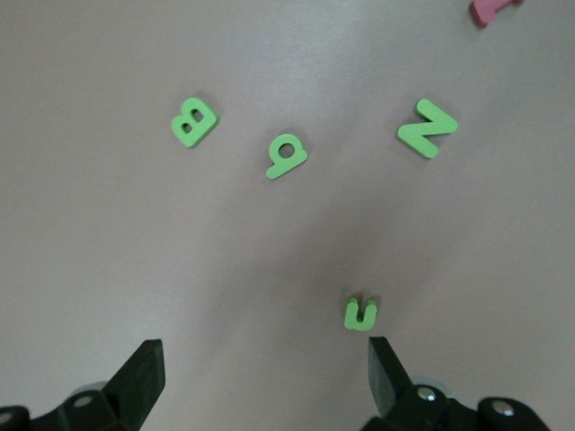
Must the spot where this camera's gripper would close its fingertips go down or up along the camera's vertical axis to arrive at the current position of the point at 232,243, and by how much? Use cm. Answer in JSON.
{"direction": "up", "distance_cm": 3.9}

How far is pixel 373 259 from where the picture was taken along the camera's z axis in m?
0.27

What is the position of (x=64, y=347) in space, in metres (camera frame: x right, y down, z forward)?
(-0.202, 0.117, 0.309)

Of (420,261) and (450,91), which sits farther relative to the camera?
(420,261)

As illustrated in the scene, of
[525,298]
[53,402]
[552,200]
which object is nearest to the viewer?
[552,200]

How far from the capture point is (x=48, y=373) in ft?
1.04

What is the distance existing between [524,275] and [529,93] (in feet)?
0.43

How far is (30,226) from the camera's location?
280mm

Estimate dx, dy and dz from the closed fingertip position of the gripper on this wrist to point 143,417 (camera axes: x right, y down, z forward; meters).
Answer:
(-0.043, 0.014, -0.038)

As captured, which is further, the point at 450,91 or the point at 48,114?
the point at 48,114

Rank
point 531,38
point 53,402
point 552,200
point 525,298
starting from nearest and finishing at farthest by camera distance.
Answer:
point 531,38 < point 552,200 < point 525,298 < point 53,402

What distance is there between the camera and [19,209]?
0.908 ft

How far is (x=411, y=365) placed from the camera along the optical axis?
0.943 ft

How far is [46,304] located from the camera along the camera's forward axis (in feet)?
0.98

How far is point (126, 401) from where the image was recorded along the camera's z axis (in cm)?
11.5

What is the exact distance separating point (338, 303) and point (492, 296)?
11.9 centimetres

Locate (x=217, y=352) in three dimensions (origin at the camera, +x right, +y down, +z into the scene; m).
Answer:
(-0.061, 0.117, 0.298)

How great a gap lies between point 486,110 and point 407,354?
0.20 metres

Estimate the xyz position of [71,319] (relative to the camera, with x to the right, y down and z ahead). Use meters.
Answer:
(-0.190, 0.089, 0.300)

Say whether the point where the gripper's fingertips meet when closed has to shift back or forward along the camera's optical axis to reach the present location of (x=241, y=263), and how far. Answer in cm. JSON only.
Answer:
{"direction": "forward", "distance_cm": 11.1}

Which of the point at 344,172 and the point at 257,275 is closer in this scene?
the point at 344,172

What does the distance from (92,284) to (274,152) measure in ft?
0.63

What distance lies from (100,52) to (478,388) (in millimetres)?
393

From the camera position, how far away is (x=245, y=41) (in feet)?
0.76

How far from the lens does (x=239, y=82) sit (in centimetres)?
24.0

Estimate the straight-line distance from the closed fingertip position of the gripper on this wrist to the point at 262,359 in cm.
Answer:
14.7

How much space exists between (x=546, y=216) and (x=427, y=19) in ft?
0.53
